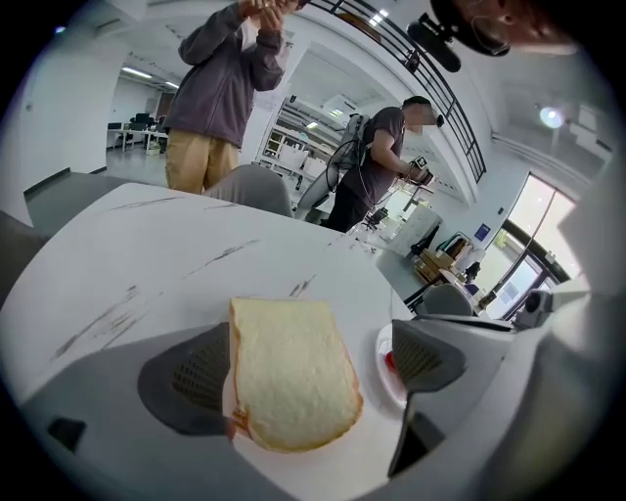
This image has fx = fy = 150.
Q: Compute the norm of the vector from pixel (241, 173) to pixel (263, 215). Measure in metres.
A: 0.356 m.
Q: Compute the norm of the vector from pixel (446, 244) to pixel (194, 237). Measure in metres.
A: 4.644 m.
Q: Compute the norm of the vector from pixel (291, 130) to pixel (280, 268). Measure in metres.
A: 1.970 m.
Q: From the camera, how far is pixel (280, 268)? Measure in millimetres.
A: 237 mm.
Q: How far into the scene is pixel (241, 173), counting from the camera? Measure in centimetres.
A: 54.9 cm.
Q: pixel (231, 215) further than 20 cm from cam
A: Yes.
